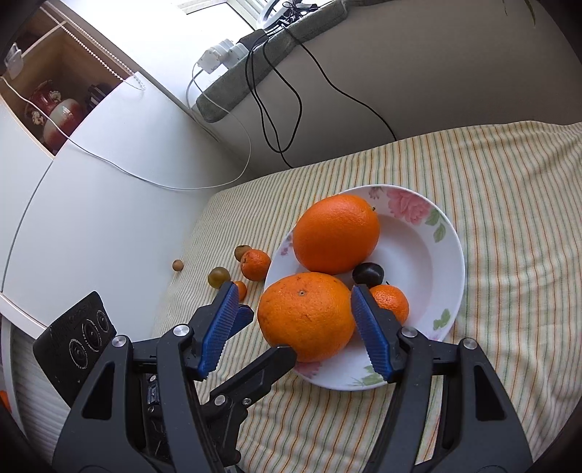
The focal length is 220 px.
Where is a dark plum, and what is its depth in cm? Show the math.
Position in the image: (368, 274)
Edges: (353, 269), (383, 280)
Span in the image = √((383 − 353)² + (280 − 269)²) = 32 px
Real span ≈ 2.5 cm
Distance = focal length × real span ÷ span in the image = 220 × 2.5 ÷ 32 = 17.2 cm
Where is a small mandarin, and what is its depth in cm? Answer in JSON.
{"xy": [391, 302], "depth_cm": 13.4}
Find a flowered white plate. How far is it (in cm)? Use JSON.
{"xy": [451, 255], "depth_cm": 12.8}
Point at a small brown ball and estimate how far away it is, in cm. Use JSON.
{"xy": [177, 265], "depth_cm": 43.9}
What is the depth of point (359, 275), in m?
0.171
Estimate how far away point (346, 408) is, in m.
0.135
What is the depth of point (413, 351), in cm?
6.1
